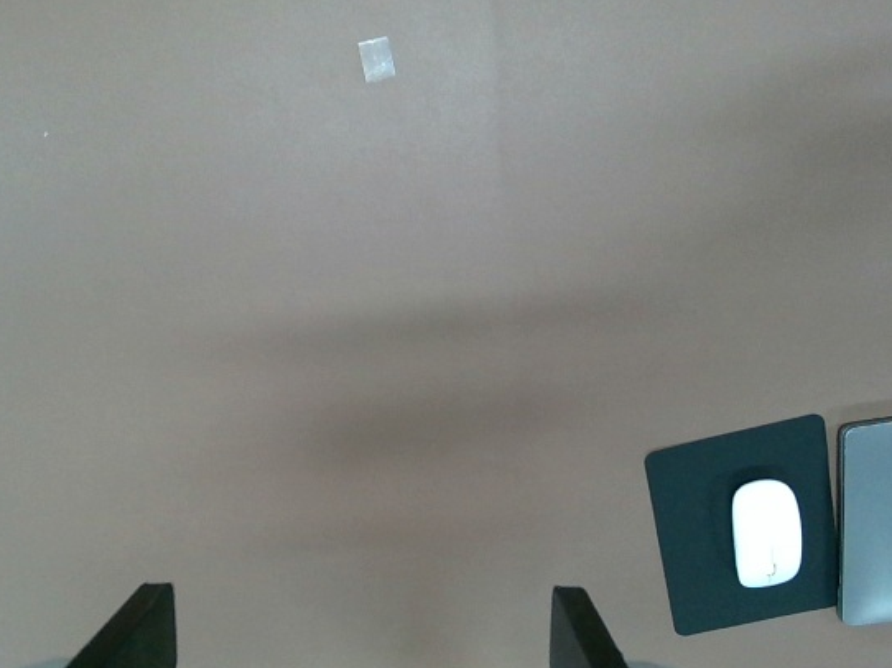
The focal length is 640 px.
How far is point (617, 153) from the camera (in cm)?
51.3
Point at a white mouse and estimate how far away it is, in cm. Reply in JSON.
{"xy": [767, 520], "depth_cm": 57.7}
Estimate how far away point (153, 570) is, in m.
0.63
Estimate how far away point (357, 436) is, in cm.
58.7
